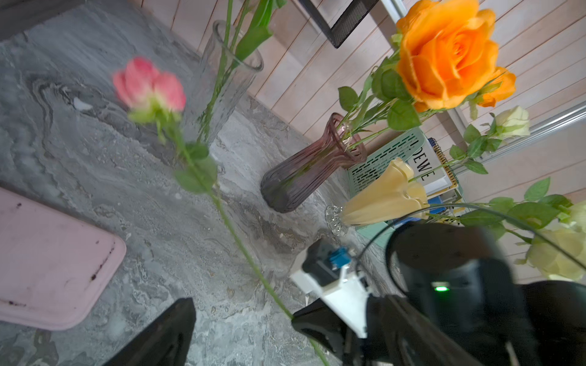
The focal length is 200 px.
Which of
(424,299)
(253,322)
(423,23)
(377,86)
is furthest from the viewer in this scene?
(253,322)

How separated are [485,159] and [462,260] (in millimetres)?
889

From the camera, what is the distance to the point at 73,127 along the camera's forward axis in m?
0.282

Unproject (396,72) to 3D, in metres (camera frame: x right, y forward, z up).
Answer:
(0.113, 0.212, 0.111)

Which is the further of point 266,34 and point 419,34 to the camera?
point 266,34

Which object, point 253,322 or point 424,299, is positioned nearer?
point 424,299

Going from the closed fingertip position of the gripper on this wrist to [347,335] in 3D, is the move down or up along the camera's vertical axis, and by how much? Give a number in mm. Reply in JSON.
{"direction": "down", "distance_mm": 90}

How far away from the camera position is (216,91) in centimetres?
29.5

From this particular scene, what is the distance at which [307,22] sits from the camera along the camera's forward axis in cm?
51.2

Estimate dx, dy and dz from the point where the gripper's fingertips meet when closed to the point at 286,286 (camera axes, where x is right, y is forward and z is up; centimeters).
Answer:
(-0.3, 29.5, -12.6)

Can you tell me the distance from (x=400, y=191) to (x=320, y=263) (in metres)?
0.317

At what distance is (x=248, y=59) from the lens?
29.0 cm

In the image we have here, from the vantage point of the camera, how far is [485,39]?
0.162 m

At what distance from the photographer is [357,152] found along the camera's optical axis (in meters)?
0.353

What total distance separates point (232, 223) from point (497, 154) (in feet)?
3.109

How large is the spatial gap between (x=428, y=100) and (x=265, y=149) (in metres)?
0.393

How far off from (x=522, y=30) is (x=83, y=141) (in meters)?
0.944

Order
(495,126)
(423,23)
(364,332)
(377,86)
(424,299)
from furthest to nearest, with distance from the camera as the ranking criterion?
(495,126) > (377,86) > (364,332) > (423,23) > (424,299)

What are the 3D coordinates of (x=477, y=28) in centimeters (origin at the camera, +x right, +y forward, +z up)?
(14.9, 16.1, 11.7)

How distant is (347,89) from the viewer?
0.366m

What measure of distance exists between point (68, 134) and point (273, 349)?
0.414 metres

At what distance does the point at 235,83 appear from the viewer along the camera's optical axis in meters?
0.286

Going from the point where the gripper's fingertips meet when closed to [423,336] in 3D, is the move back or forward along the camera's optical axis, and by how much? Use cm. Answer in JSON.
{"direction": "back", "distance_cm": 2.7}

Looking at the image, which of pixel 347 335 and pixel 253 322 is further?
pixel 253 322

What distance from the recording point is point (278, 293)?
37.1 centimetres

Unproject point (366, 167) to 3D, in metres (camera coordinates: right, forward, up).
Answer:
(0.282, 0.735, 0.066)

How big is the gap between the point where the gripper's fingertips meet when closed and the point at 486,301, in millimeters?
125
